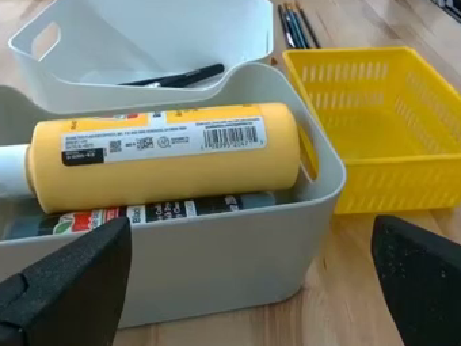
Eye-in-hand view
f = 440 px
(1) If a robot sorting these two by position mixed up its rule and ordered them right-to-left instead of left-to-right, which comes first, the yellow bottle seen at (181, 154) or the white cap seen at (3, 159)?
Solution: the yellow bottle
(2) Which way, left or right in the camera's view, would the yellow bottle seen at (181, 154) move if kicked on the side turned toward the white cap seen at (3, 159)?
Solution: right
